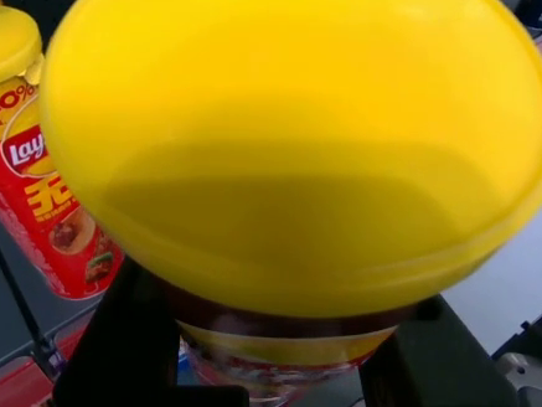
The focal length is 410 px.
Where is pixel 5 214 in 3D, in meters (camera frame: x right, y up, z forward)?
(-0.150, -0.006, 0.215)

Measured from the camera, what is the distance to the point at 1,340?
0.280 meters

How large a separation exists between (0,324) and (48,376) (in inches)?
2.22

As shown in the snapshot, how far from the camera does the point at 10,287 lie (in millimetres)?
308

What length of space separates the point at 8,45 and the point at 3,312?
0.219 metres

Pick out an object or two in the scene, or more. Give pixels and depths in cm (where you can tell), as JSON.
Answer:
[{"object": "maroon can", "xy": [298, 145]}, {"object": "red can", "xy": [6, 145], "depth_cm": 18.2}]

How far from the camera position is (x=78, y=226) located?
24.4cm

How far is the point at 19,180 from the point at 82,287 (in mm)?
116

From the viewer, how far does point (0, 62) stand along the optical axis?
0.522 feet

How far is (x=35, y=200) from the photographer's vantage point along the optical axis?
8.35 inches

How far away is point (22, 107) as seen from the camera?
0.176 meters

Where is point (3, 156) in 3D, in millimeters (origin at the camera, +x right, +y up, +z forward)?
(-130, 23, 185)

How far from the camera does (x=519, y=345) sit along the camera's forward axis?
0.460 meters

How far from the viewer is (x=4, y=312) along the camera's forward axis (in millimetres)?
294

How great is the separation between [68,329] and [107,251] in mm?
67
